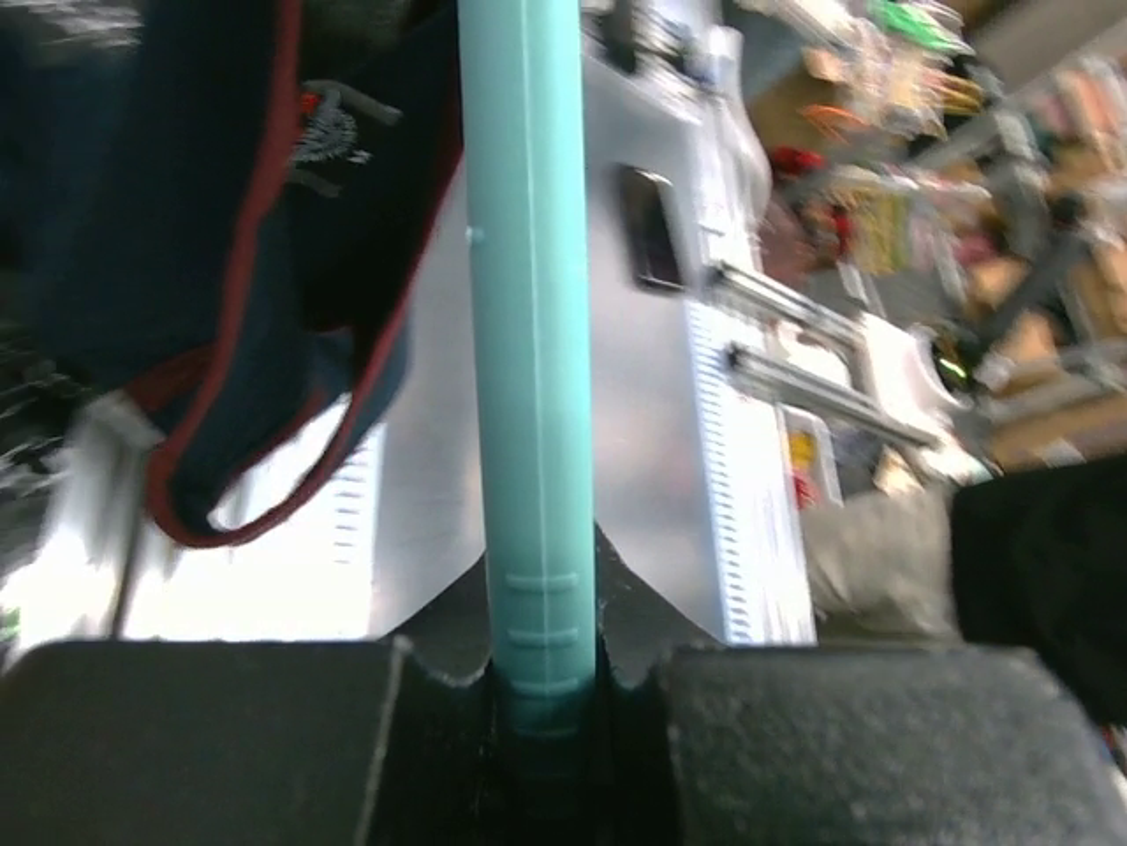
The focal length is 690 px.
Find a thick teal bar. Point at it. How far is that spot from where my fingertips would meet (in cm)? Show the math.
Where the fingertips would meet: pixel (557, 518), depth: about 14.9 cm
Thick teal bar: pixel (522, 62), depth: about 5.9 cm
Ahead = object depth - fingertip depth = 5.9 - 14.9 = -9.0 cm
Right of the fingertips: about -0.2 cm
Down from the fingertips: about -5.1 cm
Total distance = sqrt(ahead^2 + right^2 + down^2) = sqrt((-9.0)^2 + (-0.2)^2 + (-5.1)^2) = 10.3 cm
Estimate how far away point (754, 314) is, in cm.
82.0
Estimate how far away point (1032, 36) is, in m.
3.366
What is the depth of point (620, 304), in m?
0.680
